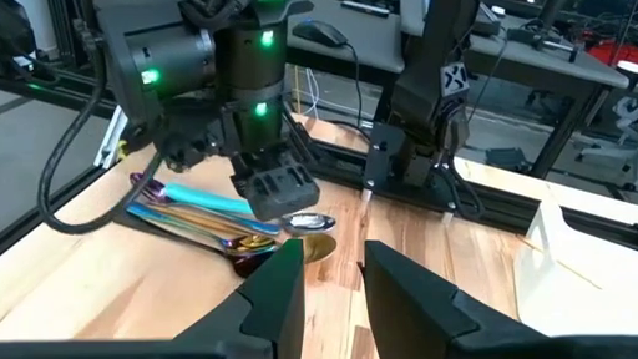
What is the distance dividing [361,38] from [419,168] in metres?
0.55

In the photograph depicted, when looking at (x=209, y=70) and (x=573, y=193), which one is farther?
(x=573, y=193)

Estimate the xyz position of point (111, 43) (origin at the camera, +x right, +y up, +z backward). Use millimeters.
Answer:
(-127, 83, -242)

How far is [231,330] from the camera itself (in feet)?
0.20

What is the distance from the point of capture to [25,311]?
0.30 meters

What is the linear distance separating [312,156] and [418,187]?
146 mm

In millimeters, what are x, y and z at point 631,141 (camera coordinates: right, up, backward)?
(2178, 265, -2916)

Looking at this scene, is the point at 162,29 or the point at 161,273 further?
the point at 161,273

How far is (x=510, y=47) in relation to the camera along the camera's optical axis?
84.6 cm

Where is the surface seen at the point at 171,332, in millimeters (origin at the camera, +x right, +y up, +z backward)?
(-116, -120, -312)

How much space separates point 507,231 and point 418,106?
210 millimetres

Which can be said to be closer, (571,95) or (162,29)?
(162,29)

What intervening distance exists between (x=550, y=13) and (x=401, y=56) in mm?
591

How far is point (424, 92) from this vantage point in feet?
1.52

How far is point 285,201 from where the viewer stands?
31.3 cm

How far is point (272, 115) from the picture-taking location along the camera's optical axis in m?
0.33

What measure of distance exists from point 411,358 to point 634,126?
3.47 meters

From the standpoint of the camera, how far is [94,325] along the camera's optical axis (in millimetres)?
300

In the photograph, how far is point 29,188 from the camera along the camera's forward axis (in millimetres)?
1585

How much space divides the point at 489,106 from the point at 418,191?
327.3cm

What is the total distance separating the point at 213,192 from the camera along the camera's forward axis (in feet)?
1.55

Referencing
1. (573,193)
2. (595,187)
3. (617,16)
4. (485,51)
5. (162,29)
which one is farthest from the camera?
(595,187)

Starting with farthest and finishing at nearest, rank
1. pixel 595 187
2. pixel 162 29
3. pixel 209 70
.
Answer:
pixel 595 187 → pixel 209 70 → pixel 162 29
